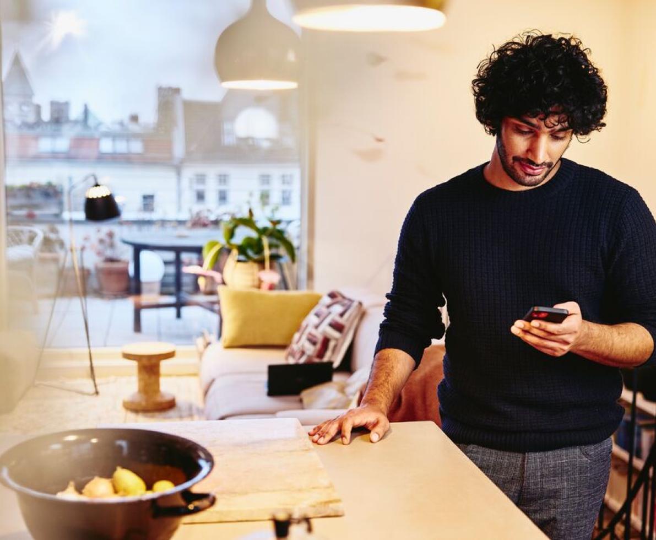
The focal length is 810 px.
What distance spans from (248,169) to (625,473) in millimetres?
2612

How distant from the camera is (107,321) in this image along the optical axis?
4.66 m

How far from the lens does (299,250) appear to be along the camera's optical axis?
4648 millimetres

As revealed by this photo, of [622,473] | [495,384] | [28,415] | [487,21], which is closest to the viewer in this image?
[28,415]

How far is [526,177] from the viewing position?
137 cm

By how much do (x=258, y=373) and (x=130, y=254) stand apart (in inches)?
58.4

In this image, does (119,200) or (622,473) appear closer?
(622,473)

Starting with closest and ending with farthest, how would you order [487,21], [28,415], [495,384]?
[28,415] → [495,384] → [487,21]

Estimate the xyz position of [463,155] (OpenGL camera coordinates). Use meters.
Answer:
(0.72, 0.61, -4.34)

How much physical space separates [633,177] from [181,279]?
2508 millimetres

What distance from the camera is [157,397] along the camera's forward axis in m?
3.99

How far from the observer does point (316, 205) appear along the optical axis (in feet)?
14.6

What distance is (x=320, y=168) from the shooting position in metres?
4.40

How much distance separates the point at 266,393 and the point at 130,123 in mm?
2007

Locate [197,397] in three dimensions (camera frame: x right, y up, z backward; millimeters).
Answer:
(-672, -656, -4188)

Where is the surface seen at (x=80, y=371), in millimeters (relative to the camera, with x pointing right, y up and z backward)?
(-1363, -557, -4484)

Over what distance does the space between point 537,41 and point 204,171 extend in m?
3.42

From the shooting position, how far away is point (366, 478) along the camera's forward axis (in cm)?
108

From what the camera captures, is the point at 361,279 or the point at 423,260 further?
the point at 361,279

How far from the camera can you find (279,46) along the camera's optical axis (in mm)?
1567

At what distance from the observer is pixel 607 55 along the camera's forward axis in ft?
14.1

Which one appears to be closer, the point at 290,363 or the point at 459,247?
the point at 459,247

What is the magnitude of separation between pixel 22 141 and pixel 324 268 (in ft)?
5.90
